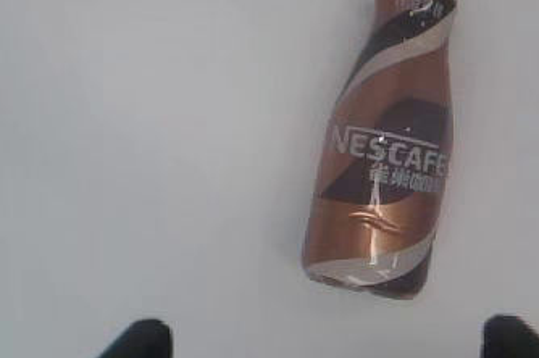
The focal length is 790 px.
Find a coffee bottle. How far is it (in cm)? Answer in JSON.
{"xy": [391, 128], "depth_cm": 33.8}
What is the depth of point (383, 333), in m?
0.39
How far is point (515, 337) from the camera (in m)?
0.11
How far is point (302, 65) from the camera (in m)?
0.39
